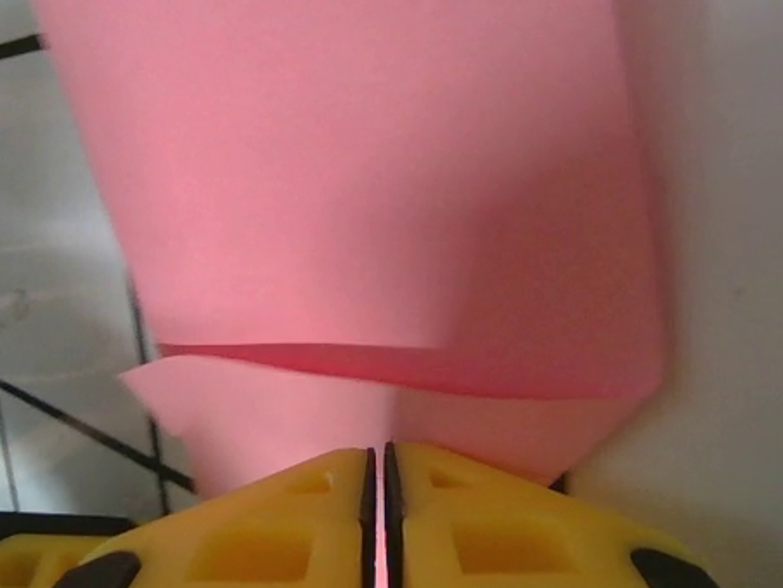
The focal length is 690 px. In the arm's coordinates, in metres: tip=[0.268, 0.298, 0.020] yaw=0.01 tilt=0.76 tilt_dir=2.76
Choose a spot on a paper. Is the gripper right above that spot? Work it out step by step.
Paper: at (368, 117)
Where the gripper would land: (430, 448)
Offset right in the image ≈ -0.008 m
Offset up in the image ≈ 0.048 m
Image right, in the arm's axes = (cos(yaw), sin(yaw)) = (cos(0.01), sin(0.01)) = (1.000, 0.010)
Image up, in the arm's axes = (-sin(yaw), cos(yaw)) = (-0.010, 1.000)
Move = offset right * image right + offset up * image up = -0.008 * (1.000, 0.010) + 0.048 * (-0.010, 1.000) = (-0.008, 0.048) m
Target = tip + move = (0.268, 0.298) + (-0.008, 0.048) = (0.260, 0.346) m
Distance to move = sqrt((-0.008)^2 + 0.048^2) = 0.049 m
Lined up (within 0.02 m)? 0.049 >= 0.02, so no
